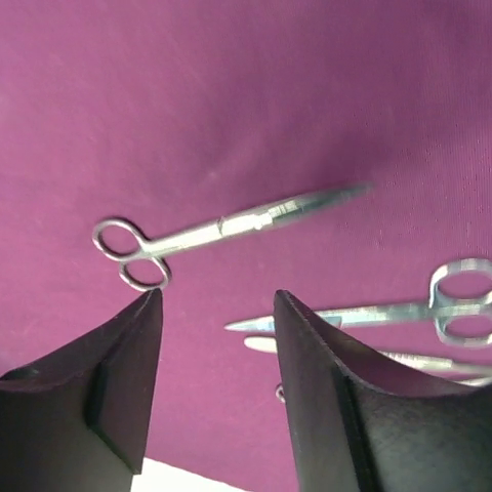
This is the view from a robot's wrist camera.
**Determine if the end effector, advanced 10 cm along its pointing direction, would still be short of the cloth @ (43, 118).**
No.

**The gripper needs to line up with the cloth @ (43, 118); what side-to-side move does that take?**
Left: 7.5 cm.

